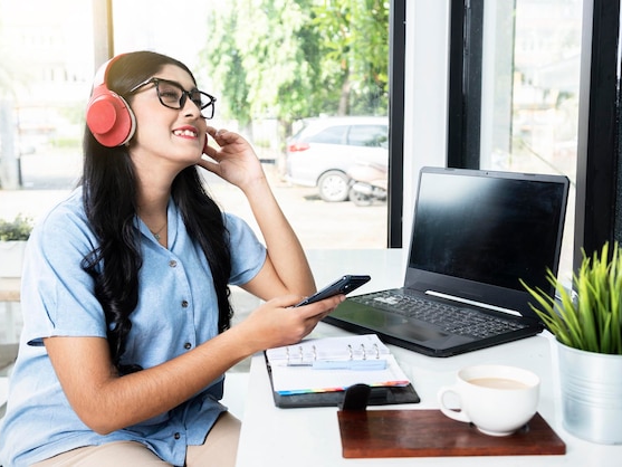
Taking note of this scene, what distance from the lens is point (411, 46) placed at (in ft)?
7.85

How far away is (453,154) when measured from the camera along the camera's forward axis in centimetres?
234

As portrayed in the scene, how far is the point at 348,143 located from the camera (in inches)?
126

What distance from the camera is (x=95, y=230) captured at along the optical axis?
50.9 inches

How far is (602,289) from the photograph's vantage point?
0.89 m

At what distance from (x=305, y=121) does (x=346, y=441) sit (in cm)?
242

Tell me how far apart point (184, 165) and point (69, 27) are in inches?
78.8

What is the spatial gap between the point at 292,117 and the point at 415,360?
2.09 metres

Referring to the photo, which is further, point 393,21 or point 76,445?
point 393,21

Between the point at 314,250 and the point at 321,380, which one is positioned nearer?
the point at 321,380

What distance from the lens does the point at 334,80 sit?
3168mm

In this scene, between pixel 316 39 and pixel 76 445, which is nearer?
pixel 76 445

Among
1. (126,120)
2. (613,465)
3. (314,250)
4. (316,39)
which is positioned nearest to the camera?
(613,465)

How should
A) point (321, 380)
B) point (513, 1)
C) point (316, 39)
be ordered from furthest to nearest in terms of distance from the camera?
point (316, 39) → point (513, 1) → point (321, 380)

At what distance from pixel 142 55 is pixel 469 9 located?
1173 millimetres

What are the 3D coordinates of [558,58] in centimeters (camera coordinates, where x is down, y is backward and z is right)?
(-38, -167, 53)

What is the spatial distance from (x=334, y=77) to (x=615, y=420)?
2.44 meters

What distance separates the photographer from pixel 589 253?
4.42ft

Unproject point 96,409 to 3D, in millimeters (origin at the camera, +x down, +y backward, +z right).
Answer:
(258, -1139, -314)

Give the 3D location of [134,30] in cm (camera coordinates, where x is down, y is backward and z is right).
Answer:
(-78, -298, -68)

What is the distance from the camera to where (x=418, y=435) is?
0.92 m

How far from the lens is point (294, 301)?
1249 millimetres

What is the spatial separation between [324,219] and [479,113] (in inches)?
46.1
